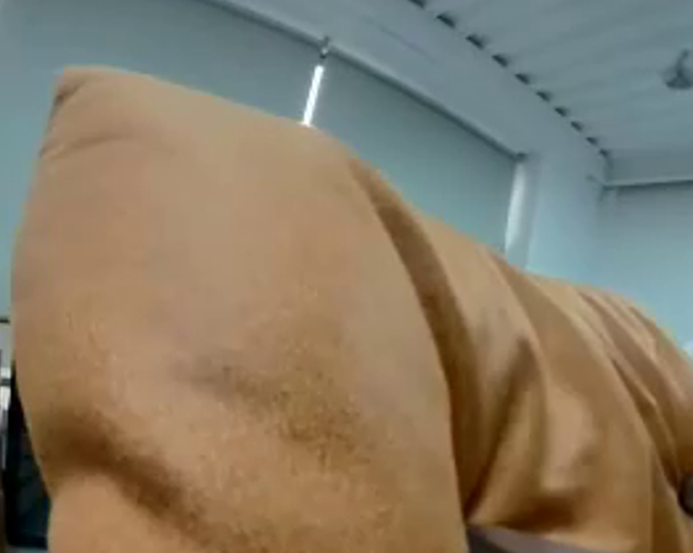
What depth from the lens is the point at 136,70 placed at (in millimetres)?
1774

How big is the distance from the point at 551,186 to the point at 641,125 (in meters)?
0.85

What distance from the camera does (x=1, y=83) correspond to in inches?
57.21

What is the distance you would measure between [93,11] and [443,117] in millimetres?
2215

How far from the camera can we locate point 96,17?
166.0 centimetres

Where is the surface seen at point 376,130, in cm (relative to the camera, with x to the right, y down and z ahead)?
(19.4, -91.3, 247.3)

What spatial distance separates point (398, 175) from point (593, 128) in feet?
5.92

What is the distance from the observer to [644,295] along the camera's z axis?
290.1 centimetres

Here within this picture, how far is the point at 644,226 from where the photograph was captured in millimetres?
3042

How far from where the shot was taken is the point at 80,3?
1.61 metres

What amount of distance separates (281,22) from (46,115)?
4.423 ft

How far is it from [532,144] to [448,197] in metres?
0.88

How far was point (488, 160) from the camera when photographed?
2.97m

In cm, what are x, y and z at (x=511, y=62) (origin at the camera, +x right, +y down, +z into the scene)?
(111.9, -147.0, 252.4)

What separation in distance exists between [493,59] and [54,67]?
2.60 m

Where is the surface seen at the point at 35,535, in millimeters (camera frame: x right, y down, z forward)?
(-1111, 898, 997)

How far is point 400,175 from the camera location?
2568 mm

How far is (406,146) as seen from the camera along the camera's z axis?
2.58 m
